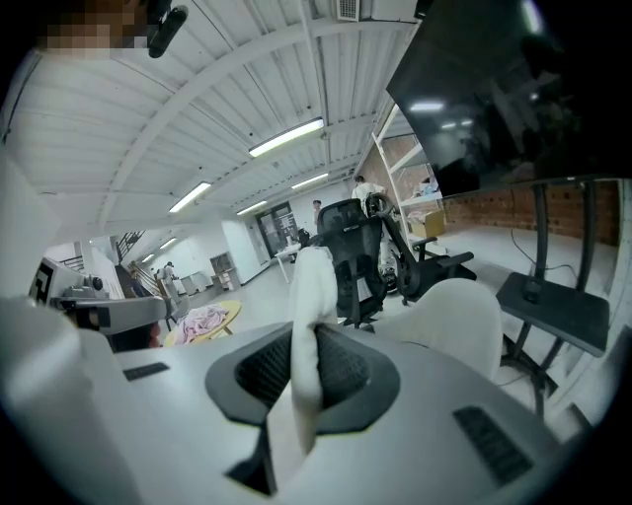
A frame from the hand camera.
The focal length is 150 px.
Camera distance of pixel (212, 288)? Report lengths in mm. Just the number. 4467
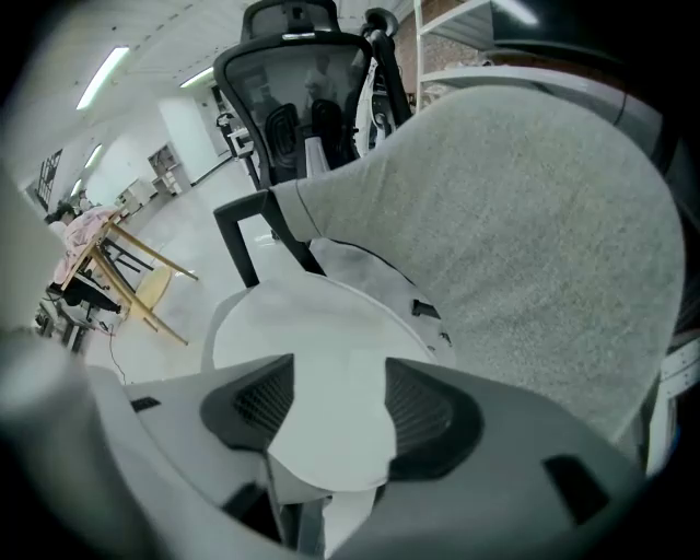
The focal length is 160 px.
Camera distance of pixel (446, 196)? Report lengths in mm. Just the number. 148
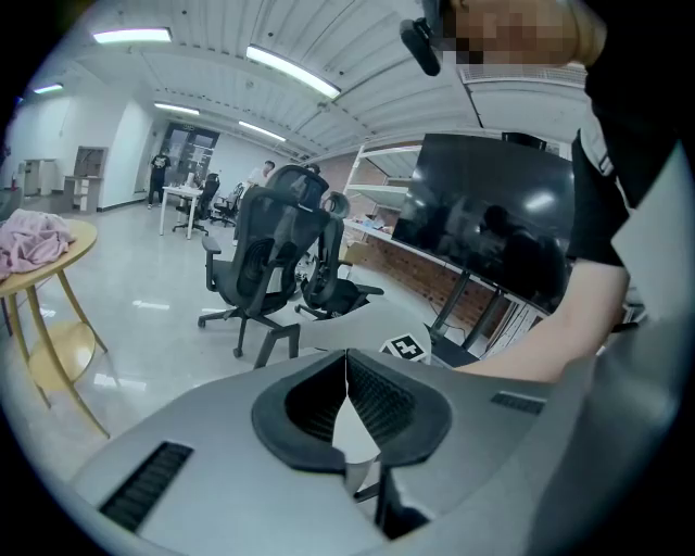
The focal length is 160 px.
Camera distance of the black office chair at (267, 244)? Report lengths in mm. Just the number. 812
